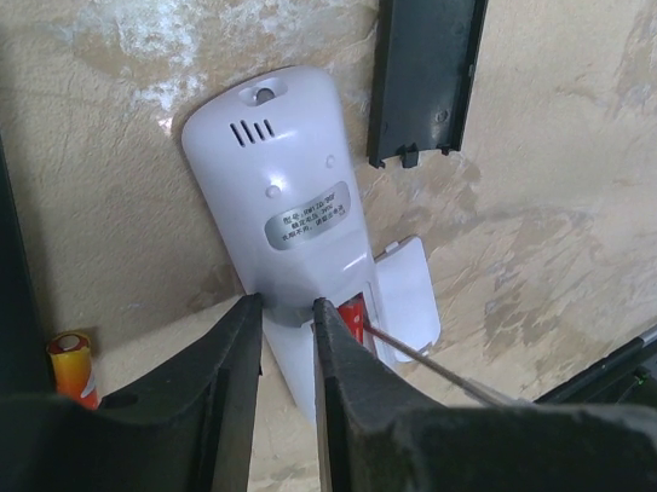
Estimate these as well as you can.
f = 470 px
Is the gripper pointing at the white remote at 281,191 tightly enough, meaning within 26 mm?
No.
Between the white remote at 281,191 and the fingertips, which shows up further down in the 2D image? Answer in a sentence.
In the 2D image, the fingertips appear further down.
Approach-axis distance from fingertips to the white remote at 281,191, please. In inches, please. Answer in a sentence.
Looking down the gripper's axis, the fingertips are behind the white remote at 281,191 by 0.4 in.
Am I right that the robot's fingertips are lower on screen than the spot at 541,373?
No.
